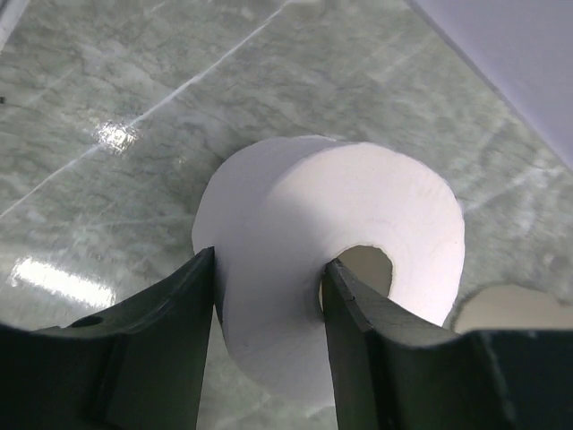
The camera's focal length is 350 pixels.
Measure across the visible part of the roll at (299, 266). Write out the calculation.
Real span: about 9.9 cm
Opposite edges: (221, 325), (430, 170)
Span in the image = sqrt((430 - 221)^2 + (325 - 170)^2) = 260 px
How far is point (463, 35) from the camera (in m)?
0.282
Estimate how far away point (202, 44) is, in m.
0.227
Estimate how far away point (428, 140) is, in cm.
30.2
